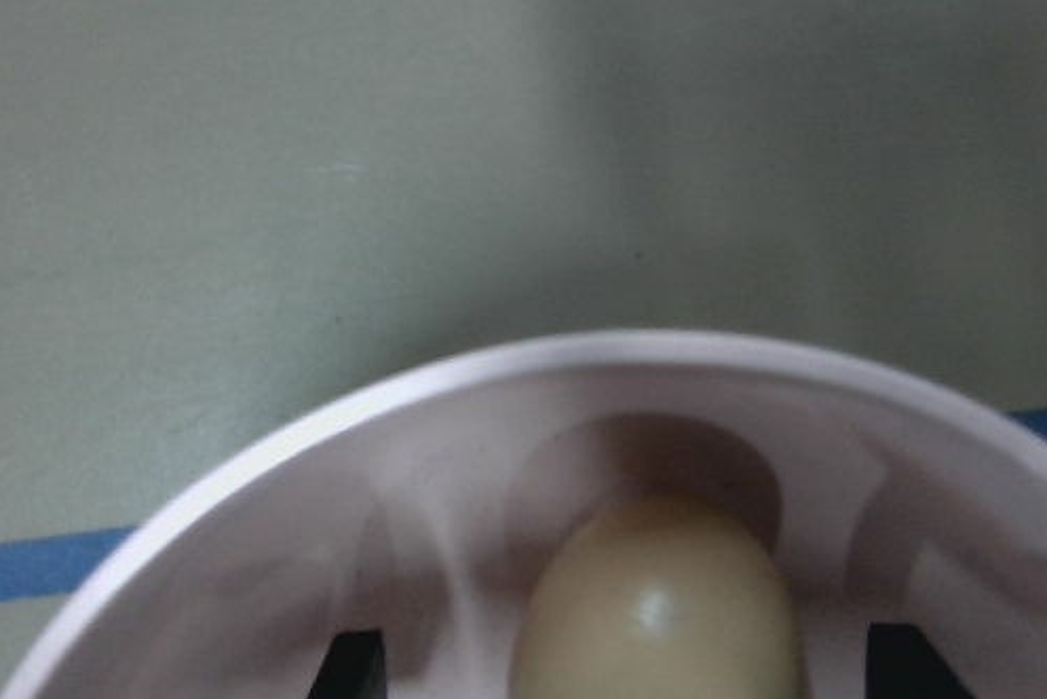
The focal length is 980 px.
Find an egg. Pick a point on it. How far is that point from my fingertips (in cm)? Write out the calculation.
Where the fingertips would meet: at (619, 670), depth ~ 16.0 cm
Egg: at (657, 681), depth ~ 13.2 cm
Ahead = object depth - fingertip depth = 13.2 - 16.0 = -2.8 cm
Right of the fingertips ~ 0.3 cm
Down from the fingertips ~ -0.9 cm
Distance = sqrt(ahead**2 + right**2 + down**2) = sqrt((-2.8)**2 + 0.3**2 + (-0.9)**2) = 3.0 cm
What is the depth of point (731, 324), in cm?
16.8
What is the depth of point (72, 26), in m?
0.163
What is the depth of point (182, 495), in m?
0.161
